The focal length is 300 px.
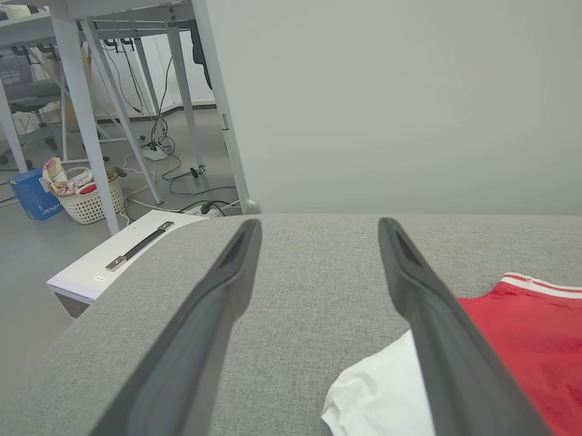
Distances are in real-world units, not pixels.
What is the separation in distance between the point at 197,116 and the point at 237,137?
7.872ft

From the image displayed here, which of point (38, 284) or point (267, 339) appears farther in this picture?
point (38, 284)

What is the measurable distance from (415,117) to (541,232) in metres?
0.289

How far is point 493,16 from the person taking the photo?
41.0cm

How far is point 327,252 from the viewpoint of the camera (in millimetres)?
346

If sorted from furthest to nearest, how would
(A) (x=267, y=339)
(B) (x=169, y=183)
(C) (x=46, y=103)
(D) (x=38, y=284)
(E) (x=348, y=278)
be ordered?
(C) (x=46, y=103), (B) (x=169, y=183), (D) (x=38, y=284), (E) (x=348, y=278), (A) (x=267, y=339)

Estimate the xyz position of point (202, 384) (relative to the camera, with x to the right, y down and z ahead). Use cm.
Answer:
(-1.8, 3.5, 6.2)

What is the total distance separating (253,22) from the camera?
510 millimetres

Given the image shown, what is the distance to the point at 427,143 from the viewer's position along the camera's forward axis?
545mm

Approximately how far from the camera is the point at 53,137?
220.7cm

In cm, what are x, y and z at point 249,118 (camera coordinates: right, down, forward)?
(-8.7, -20.9, 61.9)

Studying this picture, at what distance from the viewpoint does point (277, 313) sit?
10.96 inches

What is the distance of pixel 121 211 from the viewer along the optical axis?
4.323 feet

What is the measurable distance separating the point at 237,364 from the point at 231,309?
193 mm

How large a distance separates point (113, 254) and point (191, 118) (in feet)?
3.036

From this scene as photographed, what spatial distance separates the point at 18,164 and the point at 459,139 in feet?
5.871

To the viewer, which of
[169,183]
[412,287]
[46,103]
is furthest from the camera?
[46,103]

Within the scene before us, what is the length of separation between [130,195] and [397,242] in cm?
158.8

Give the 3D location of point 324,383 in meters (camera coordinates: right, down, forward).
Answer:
(0.025, 0.123, 0.219)

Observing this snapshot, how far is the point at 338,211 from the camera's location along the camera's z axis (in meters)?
0.686

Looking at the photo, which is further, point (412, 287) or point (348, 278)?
point (348, 278)

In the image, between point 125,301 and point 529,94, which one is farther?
point 529,94

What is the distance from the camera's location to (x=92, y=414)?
0.757 ft
